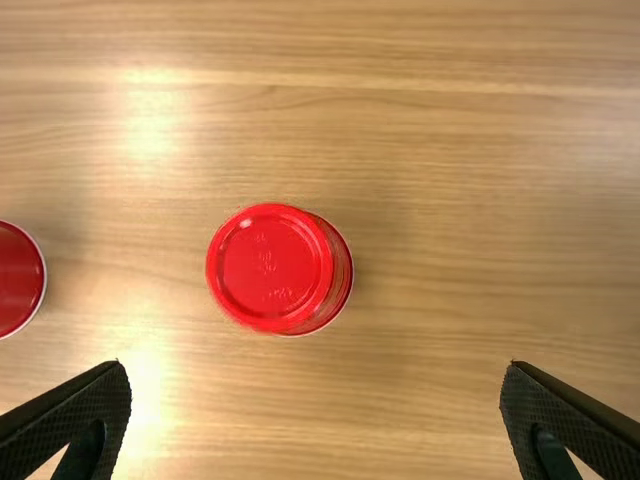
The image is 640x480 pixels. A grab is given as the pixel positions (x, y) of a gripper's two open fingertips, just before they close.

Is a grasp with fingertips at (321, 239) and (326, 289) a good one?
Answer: No

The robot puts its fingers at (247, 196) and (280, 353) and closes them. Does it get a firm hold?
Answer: Yes

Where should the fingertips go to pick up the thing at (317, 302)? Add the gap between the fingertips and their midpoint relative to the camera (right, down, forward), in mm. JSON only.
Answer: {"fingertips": [[259, 343], [294, 196]], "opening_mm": 83, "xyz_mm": [-20, 15, 213]}

